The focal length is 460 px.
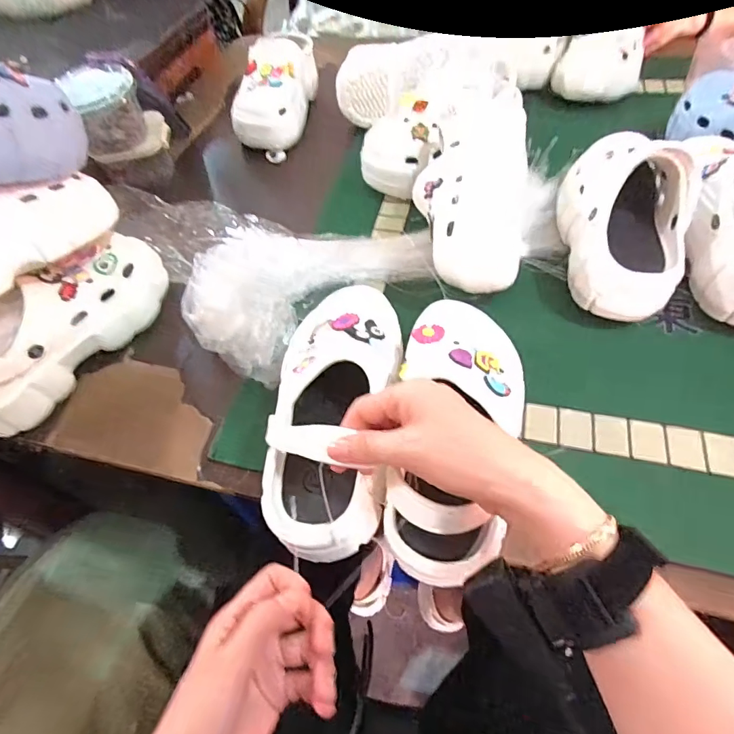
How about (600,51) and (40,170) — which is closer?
(40,170)

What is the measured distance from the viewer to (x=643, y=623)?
20.9 centimetres

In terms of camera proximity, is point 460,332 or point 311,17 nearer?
point 460,332

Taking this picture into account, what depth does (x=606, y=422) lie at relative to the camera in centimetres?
42.7

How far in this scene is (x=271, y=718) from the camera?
0.292 metres

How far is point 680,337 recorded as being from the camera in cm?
47.6

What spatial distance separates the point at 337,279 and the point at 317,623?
1.222 ft

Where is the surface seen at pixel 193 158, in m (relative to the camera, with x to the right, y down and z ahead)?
(-0.286, -0.345, 0.752)

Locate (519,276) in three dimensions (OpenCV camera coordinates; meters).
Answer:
(0.177, -0.105, 0.526)

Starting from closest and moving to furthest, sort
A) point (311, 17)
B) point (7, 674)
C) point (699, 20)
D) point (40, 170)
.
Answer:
point (40, 170) < point (7, 674) < point (699, 20) < point (311, 17)

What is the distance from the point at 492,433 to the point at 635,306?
30.5 cm

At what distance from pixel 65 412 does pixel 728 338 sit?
706 millimetres

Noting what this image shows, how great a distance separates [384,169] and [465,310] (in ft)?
0.906

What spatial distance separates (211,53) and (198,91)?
3.37 inches

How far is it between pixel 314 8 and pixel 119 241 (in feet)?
3.176

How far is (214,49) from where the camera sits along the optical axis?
3.129 ft

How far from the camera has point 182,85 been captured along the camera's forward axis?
0.885 meters

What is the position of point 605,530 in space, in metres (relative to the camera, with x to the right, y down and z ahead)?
(0.117, 0.080, 0.223)

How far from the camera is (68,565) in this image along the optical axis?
2.213 ft

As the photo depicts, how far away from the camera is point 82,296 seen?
0.501m

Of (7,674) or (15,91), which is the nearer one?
(15,91)

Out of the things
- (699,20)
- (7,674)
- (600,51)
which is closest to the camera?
(7,674)

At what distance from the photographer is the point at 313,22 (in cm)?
112.7
